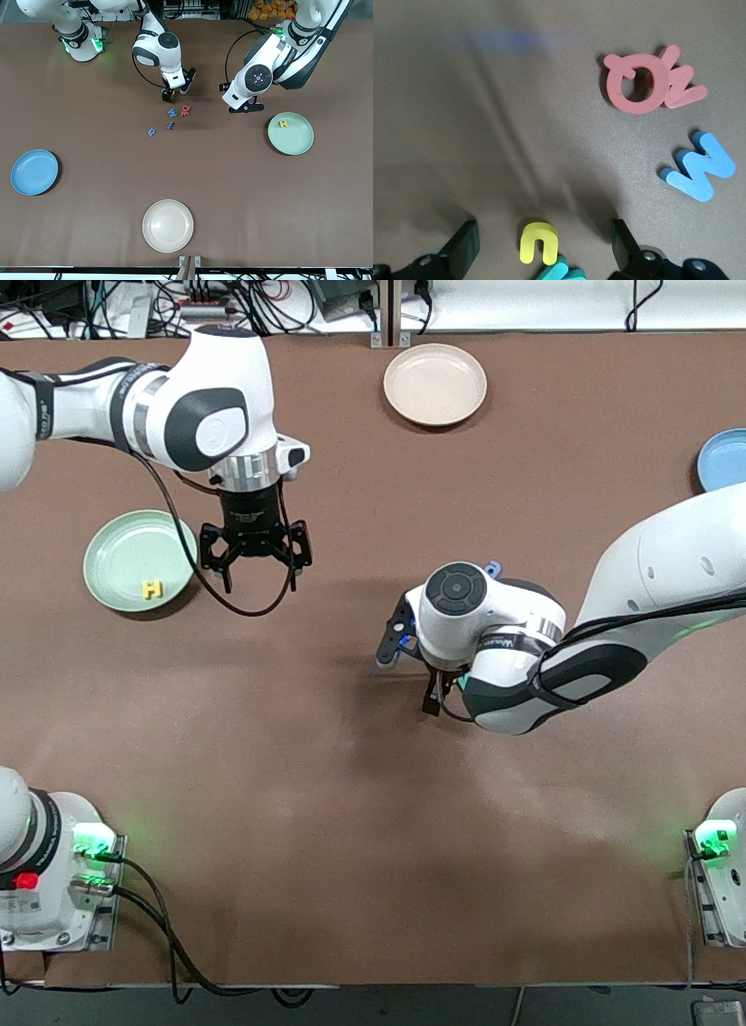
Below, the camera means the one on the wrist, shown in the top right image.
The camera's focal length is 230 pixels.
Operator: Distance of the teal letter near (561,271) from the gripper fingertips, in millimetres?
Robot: Around 34 millimetres to the teal letter near (561,271).
